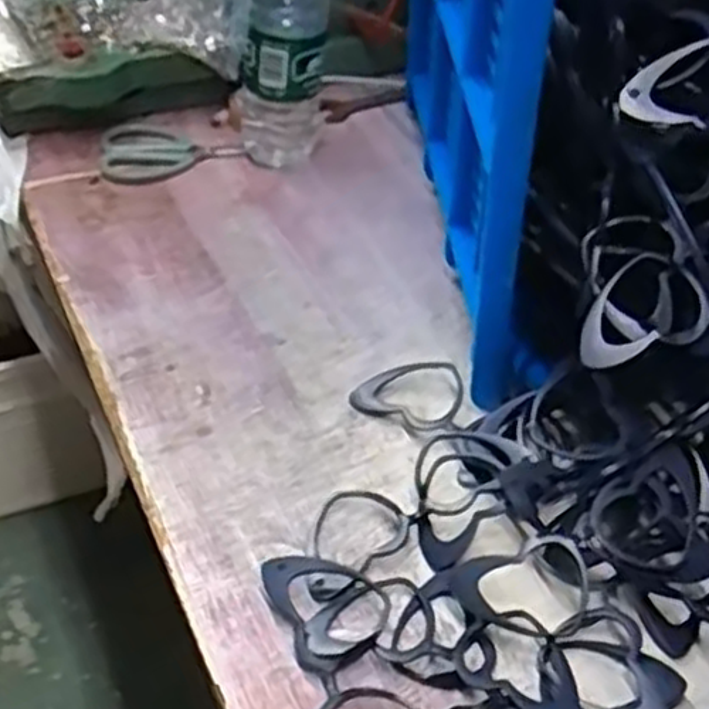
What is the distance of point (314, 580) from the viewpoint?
529mm

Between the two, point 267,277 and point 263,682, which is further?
point 267,277

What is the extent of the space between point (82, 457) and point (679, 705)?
1.113 metres

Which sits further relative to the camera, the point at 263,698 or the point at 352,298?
the point at 352,298

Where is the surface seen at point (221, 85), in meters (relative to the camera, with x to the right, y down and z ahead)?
(-0.121, -0.244, 0.911)

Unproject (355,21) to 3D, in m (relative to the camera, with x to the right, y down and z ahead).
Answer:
(0.002, -0.320, 0.962)

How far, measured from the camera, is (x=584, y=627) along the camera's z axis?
0.515 metres

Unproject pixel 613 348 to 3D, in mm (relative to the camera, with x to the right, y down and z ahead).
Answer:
(139, -3, 511)

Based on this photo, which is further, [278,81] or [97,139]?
[97,139]

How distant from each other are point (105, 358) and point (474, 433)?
265mm

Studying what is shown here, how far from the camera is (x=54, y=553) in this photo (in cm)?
145.4

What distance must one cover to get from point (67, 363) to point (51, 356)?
0.053 ft

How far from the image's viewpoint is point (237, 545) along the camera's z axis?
21.99 inches

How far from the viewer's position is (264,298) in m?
0.727

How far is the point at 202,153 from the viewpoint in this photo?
0.872m

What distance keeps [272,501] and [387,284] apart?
0.754 ft

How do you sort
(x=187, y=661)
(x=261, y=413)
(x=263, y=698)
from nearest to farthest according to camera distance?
1. (x=263, y=698)
2. (x=261, y=413)
3. (x=187, y=661)

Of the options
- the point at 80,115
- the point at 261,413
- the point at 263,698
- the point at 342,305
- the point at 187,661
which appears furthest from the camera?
the point at 187,661

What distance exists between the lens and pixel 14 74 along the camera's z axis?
2.722 ft

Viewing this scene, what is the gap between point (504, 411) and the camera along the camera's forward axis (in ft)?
1.942

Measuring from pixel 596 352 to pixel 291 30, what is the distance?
41.8cm

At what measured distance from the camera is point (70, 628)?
4.323 feet

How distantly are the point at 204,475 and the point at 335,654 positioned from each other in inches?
6.01
